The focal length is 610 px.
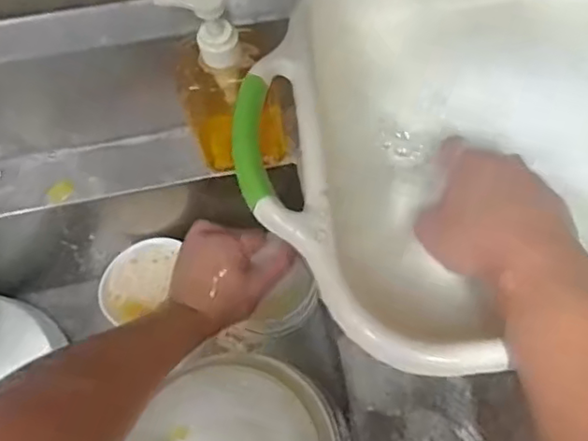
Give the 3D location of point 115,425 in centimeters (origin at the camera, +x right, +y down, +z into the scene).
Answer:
(-12.0, 14.0, 44.6)

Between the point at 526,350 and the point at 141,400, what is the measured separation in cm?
28.6

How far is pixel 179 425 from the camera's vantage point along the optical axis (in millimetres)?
591

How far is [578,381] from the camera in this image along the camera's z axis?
294 millimetres

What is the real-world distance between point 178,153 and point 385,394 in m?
0.31

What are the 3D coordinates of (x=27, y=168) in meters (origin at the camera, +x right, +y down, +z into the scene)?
(-0.259, -0.053, 0.629)

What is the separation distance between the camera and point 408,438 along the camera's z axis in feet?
1.68

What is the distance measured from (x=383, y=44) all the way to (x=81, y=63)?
31.5cm

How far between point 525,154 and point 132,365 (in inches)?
13.54

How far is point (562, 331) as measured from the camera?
0.31m

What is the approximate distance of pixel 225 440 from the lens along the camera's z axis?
1.923 ft

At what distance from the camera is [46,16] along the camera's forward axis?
49.7 cm

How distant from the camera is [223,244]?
601 mm

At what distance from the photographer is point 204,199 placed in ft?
2.31

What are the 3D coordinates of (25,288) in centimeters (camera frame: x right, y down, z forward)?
(-31.5, 7.8, 77.2)

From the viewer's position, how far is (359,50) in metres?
0.49
